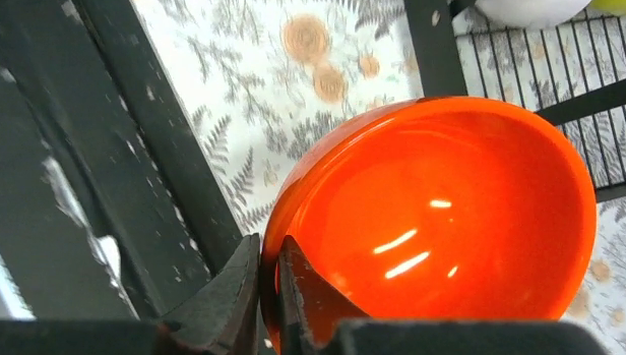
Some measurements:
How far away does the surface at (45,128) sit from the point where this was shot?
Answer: Around 291 mm.
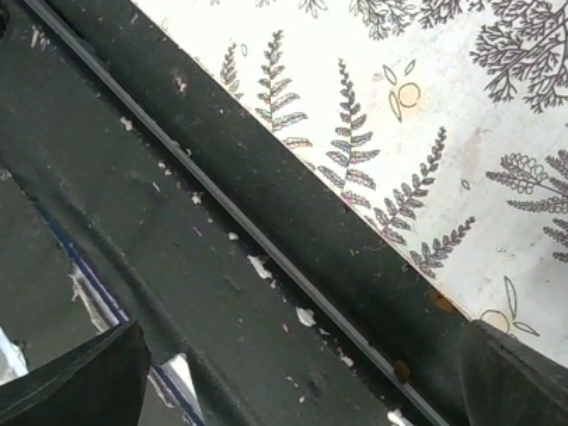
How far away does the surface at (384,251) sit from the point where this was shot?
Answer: Around 190 mm.
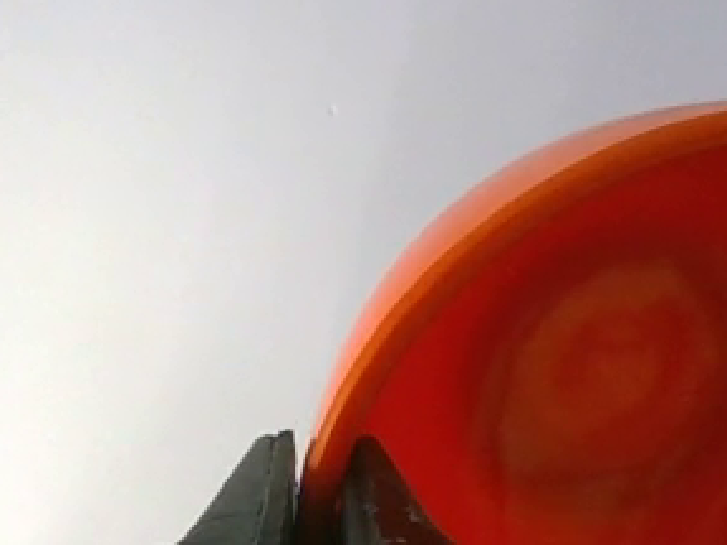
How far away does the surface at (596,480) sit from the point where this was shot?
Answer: Around 179 mm.
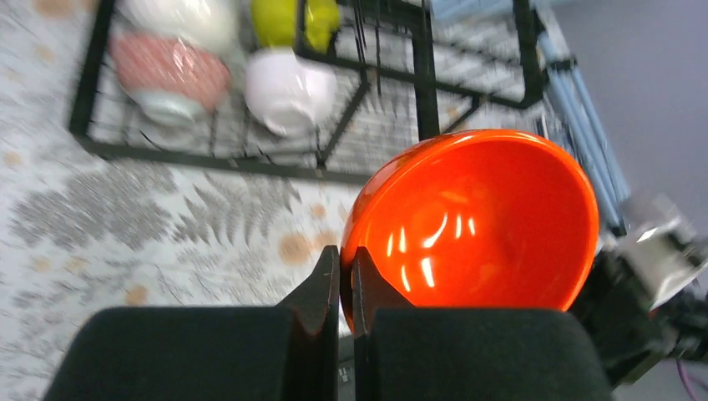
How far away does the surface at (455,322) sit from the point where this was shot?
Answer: Around 34 mm.
